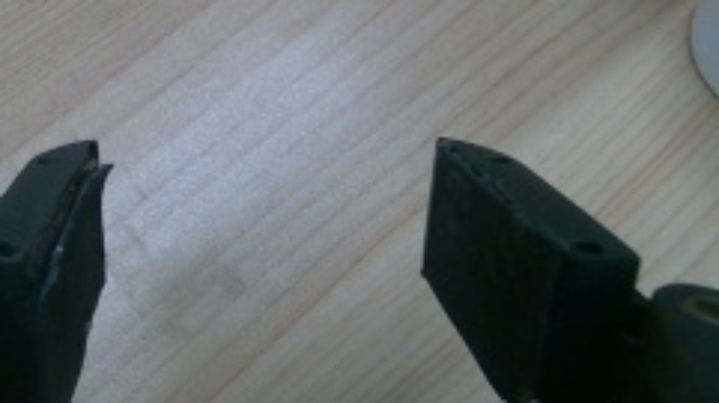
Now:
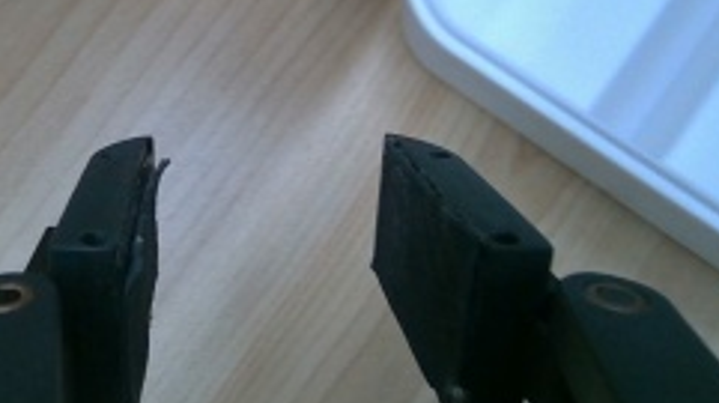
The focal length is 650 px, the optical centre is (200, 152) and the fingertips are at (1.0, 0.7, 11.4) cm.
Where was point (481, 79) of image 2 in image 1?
out of view
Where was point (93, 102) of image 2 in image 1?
[320, 29]
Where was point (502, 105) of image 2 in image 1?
out of view
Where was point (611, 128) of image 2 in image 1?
out of view
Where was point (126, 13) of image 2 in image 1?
out of view
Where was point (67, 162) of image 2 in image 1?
[277, 86]
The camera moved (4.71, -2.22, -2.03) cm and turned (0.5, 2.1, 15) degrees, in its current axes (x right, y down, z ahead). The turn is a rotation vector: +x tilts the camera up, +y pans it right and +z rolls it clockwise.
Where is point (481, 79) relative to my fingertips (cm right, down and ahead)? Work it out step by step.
Same point in image 1: out of view, so can't triangulate
Estimated depth ≈ 15.8 cm
Right of the camera = (x − centre x) × depth ÷ focal length = (481 − 200) × 15.8 ÷ 650 = 6.8 cm
Down from the camera = (y − centre y) × depth ÷ focal length = (79 − 152) × 15.8 ÷ 650 = -1.8 cm
Offset = (right, down, depth) − fingertips = (6.8, -1.8, 15.8) − (1.0, 0.7, 11.4) = (5.8, -2.5, 4.4) cm
Between the fingers? no
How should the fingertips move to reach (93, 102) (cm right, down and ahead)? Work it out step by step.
Same point in image 1: (320, 29)
Lens distortion: small
Without the rotation = (320, 29) rotated by (-0.5, -2.1, -15) degrees = (261, 12)
Shift in x = 261 − 93 = 168 px
Pixels from centre = 261 − 200 = 61 px
Depth = (focal length × move right − pixels from centre × move ahead) ÷ shift = (650 × 4.71 − 61 × (-2.03)) ÷ 168 = (3061.5 − (-123.83)) ÷ 168 = 3185.33 ÷ 168 = 19.0 cm
Right of the camera = (x − centre x) × depth ÷ focal length = (93 − 200) × 19.0 ÷ 650 = -3.1 cm
Down from the camera = (y − centre y) × depth ÷ focal length = (102 − 152) × 19.0 ÷ 650 = -1.5 cm
Offset = (right, down, depth) − fingertips = (-3.1, -1.5, 19.0) − (1.0, 0.7, 11.4) = (-4.1, -2.2, 7.6) cm
Between the fingers? no
